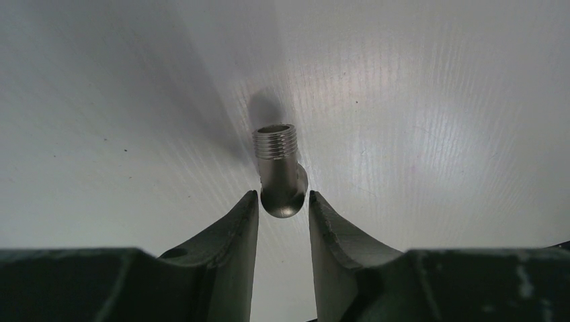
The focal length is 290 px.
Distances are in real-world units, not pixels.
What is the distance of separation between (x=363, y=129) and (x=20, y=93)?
0.486ft

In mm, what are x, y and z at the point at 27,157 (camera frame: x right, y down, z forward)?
(-113, -2, 124)

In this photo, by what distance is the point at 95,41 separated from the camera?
0.324 ft

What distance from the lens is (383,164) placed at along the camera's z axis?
180mm

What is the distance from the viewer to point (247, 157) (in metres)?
0.152

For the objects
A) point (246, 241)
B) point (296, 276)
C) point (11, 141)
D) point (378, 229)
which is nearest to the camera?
point (246, 241)

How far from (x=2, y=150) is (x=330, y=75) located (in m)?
0.142

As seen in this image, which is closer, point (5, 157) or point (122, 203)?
point (5, 157)

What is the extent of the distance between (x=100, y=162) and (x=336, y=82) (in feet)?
0.379

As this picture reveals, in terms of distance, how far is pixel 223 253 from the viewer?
0.234ft

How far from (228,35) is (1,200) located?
0.447 feet

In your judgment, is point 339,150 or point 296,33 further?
point 339,150

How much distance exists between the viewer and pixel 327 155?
0.163 metres

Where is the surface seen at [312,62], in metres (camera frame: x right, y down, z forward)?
(0.011, -0.042, 0.121)

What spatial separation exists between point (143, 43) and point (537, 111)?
0.716 ft

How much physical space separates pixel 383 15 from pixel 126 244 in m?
0.191

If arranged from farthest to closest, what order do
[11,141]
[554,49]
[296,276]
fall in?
[296,276] > [554,49] > [11,141]

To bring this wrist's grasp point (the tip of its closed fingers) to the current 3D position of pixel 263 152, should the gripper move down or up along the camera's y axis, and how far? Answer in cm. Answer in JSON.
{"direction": "up", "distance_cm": 2.2}

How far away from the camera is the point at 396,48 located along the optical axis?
0.409 ft

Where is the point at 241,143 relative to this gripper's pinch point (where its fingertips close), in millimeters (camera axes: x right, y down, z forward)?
(-21, -27, -5)

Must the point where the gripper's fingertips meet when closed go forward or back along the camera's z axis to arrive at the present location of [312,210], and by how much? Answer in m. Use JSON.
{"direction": "back", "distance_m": 0.027}

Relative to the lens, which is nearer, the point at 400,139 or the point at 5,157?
the point at 5,157

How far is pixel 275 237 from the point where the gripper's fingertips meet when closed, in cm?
7.6

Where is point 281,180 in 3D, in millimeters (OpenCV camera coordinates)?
(-2, 9, 135)

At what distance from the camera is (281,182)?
5.31 inches

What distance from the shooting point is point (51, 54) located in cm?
9.8

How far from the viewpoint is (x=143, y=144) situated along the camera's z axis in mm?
132
